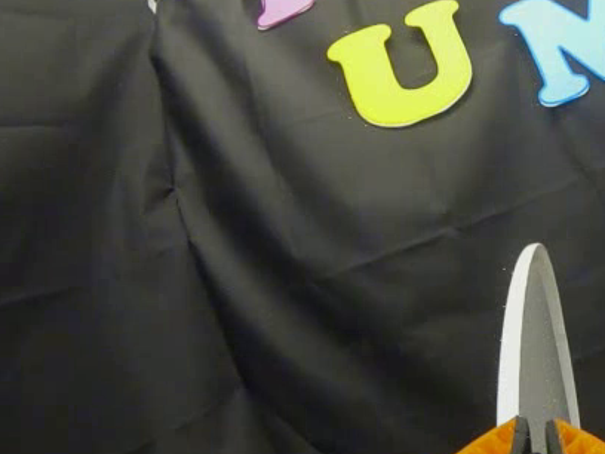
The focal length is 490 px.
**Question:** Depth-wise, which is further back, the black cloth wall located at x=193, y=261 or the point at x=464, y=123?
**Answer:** the black cloth wall located at x=193, y=261

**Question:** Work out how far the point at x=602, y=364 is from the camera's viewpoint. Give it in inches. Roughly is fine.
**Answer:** approximately 33 inches

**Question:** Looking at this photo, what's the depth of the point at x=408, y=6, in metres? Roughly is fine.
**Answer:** approximately 1.08 metres

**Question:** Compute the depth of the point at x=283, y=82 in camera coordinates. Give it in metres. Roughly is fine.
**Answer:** approximately 1.18 metres

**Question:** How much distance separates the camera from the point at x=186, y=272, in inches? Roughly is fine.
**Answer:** approximately 48 inches

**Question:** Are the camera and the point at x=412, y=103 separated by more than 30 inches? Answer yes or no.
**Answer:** yes

